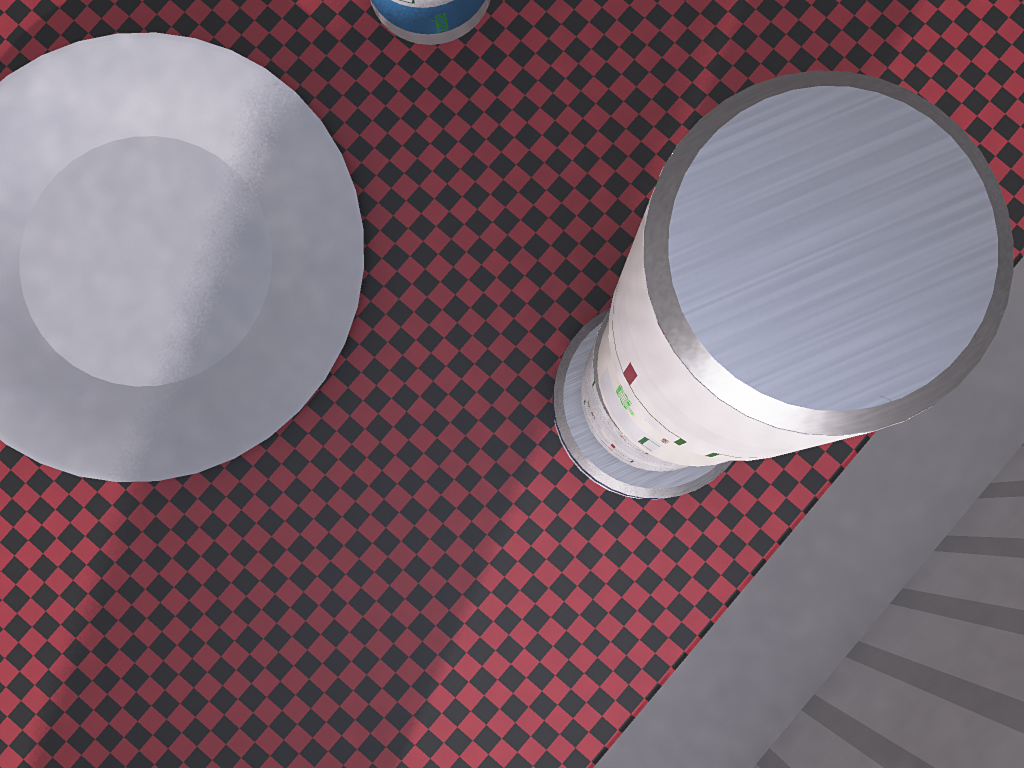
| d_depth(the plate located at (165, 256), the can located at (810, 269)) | 40.4 cm |
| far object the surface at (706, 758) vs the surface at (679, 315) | The surface at (706, 758) |
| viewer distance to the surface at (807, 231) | 26.4 cm |
